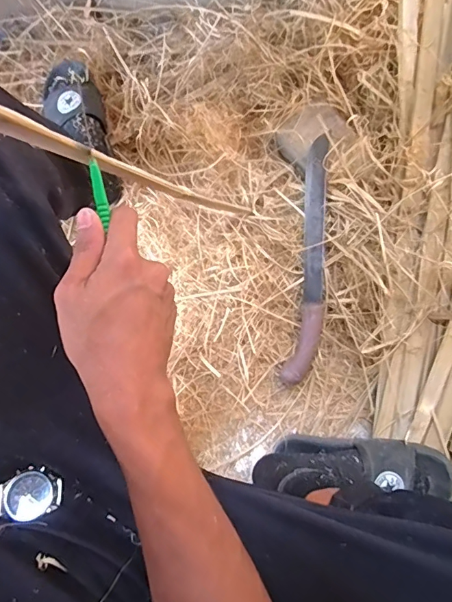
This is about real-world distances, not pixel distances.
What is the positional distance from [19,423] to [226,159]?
569mm

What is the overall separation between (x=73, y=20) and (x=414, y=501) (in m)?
0.966

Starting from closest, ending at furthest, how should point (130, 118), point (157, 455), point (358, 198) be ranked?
point (157, 455)
point (358, 198)
point (130, 118)

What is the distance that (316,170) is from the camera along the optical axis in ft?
2.359

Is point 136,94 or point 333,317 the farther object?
point 136,94

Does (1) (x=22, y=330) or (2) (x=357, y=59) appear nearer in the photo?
(1) (x=22, y=330)

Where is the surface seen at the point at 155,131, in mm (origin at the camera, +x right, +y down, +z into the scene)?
(-128, -310, 778)

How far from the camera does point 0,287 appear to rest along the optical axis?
31.2 centimetres

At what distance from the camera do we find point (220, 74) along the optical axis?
30.91 inches

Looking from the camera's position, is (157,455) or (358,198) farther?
(358,198)

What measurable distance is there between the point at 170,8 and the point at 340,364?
72.6 cm

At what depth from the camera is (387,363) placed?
670 millimetres

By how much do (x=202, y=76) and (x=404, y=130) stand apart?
37.2 centimetres

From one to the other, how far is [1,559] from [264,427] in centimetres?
45.7

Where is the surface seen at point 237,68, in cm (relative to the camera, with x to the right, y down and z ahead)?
(2.2, -42.1, 76.9)

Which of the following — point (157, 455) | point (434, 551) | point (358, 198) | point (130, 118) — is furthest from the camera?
point (130, 118)

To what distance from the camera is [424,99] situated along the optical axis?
66.5cm

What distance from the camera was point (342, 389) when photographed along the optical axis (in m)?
0.700

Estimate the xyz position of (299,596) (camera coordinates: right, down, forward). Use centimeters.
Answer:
(5.4, 21.9, 31.4)

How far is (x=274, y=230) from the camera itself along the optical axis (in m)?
0.727

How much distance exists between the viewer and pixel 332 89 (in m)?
0.737

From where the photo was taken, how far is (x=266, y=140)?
2.472 ft

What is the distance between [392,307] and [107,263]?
51.7cm
